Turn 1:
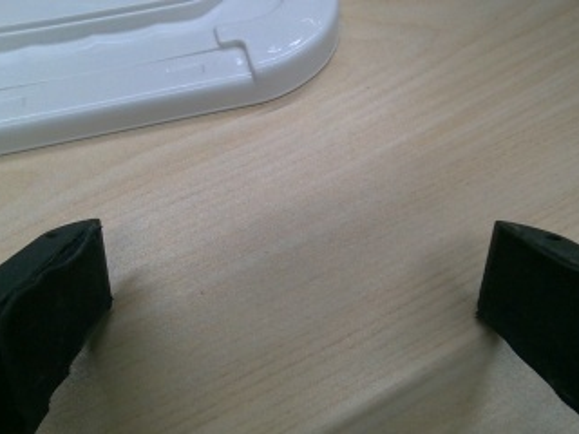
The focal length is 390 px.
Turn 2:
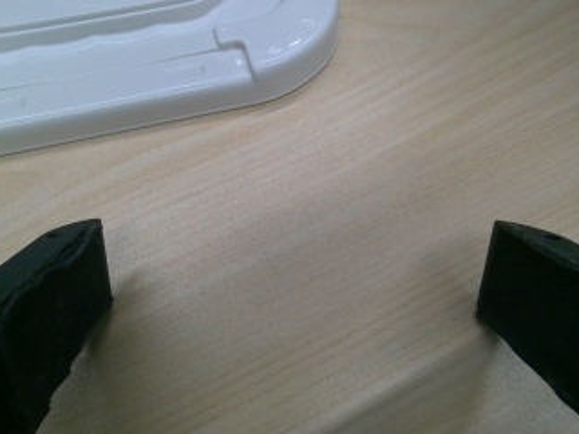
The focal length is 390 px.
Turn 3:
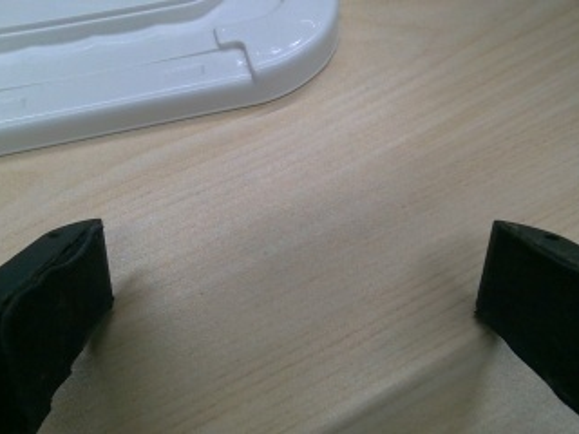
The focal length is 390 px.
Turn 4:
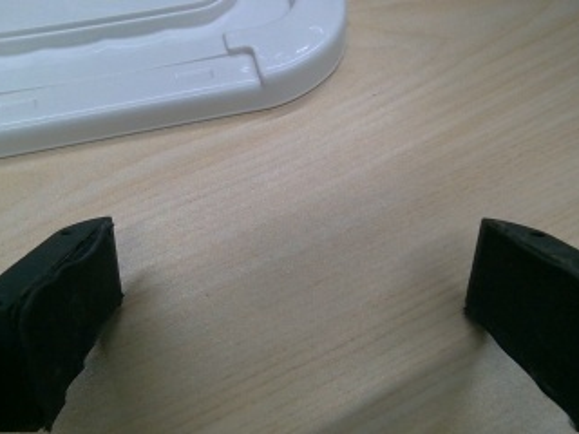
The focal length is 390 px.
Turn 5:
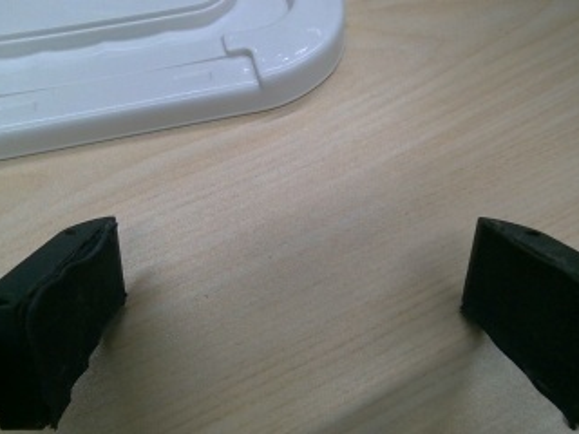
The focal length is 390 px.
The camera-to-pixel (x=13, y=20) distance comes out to 13 centimeters.
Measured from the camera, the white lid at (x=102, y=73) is 12 centimeters away.
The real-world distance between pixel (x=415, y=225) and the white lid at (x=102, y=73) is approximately 11 centimeters.
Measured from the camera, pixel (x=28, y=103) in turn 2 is 11 centimeters away.
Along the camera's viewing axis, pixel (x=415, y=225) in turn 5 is 11 centimeters out.
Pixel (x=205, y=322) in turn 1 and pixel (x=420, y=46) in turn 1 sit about 12 centimeters from each other.
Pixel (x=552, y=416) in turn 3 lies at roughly 9 centimeters from the camera.
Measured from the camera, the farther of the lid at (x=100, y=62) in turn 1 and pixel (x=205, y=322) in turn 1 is the lid at (x=100, y=62) in turn 1.
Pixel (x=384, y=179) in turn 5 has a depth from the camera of 12 centimeters.
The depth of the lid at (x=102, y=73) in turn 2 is 12 centimeters.
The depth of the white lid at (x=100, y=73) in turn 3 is 12 centimeters.
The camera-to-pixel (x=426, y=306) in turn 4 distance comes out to 10 centimeters.
